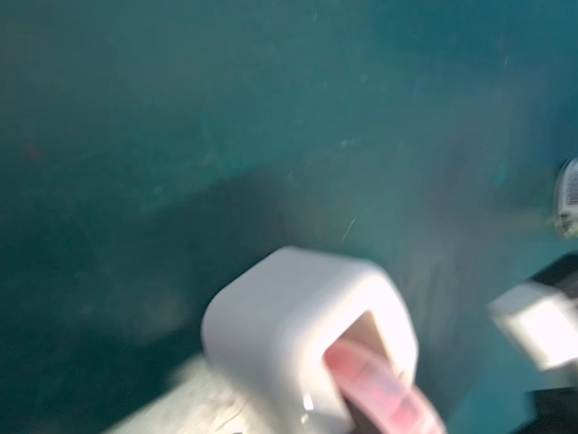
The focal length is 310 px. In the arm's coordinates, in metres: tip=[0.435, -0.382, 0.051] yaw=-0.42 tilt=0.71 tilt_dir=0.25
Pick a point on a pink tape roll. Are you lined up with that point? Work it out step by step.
Pink tape roll: pixel (394, 407)
Where the gripper would land, going straight down: (298, 420)
Gap right in the image ≈ 0.026 m
Gap up in the image ≈ 0.004 m
Image right, in the arm's axes = (cos(yaw), sin(yaw)) = (cos(-0.42), sin(-0.42)) = (0.913, -0.408)
Image up, in the arm's axes = (-sin(yaw), cos(yaw)) = (0.408, 0.913)
Move = gap right × image right + gap up × image up = 0.026 × (0.913, -0.408) + 0.004 × (0.408, 0.913) = (0.025, -0.007) m
Target = tip + move = (0.435, -0.382) + (0.025, -0.007) = (0.460, -0.389) m
Length of the move = √(0.025² + (-0.007)²) = 0.026 m
Lined up (within 0.02 m)? 0.026 ≥ 0.02, so no
